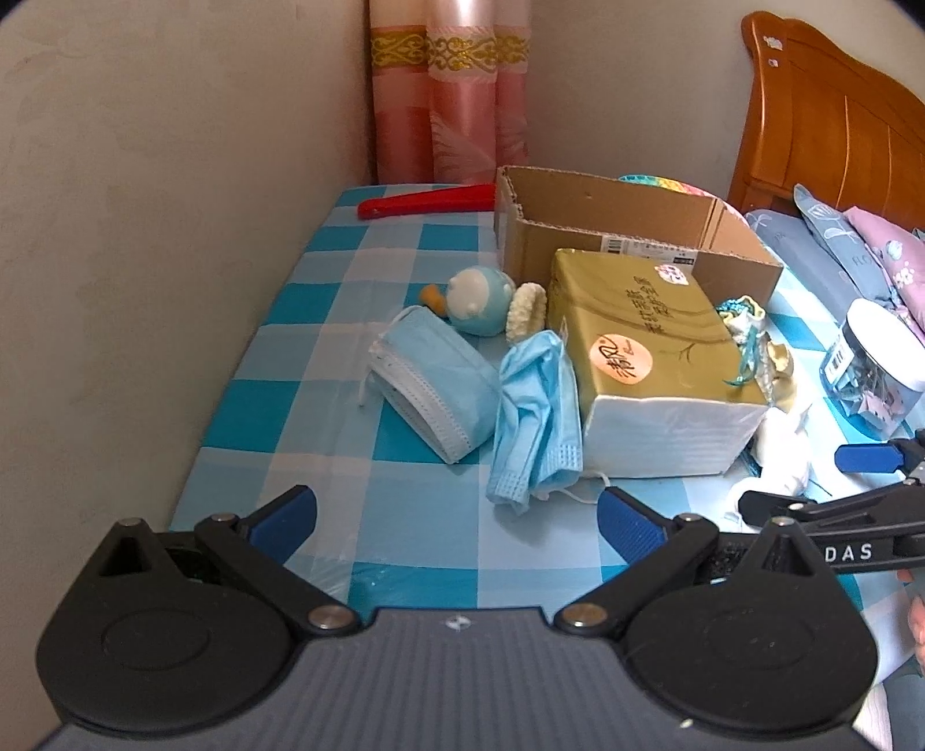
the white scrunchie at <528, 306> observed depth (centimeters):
25.4
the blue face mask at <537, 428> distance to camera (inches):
7.4
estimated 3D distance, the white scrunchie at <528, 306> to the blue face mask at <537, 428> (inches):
3.7
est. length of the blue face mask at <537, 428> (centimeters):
7.8
